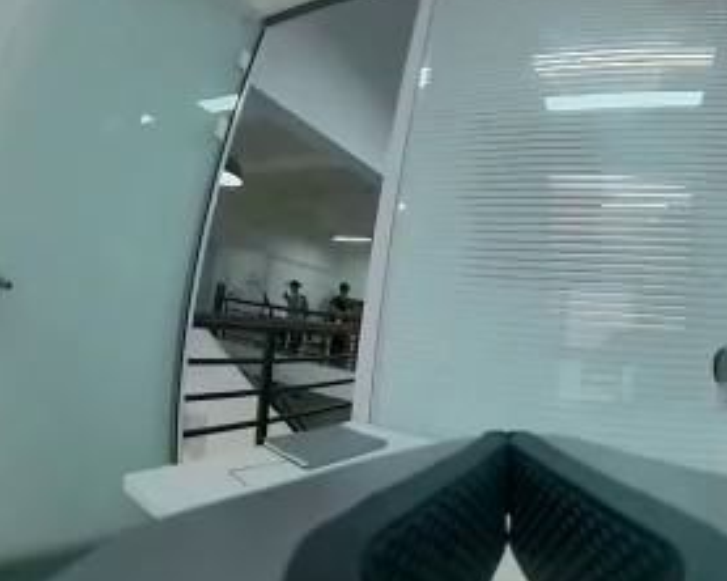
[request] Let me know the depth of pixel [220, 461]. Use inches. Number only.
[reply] 27.7
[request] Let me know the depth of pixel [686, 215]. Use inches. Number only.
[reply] 25.1
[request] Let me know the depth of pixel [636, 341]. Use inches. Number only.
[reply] 27.2
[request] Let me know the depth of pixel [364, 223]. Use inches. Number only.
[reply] 135.4
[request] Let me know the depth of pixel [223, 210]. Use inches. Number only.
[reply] 120.9
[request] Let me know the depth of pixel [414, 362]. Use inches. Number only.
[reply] 39.7
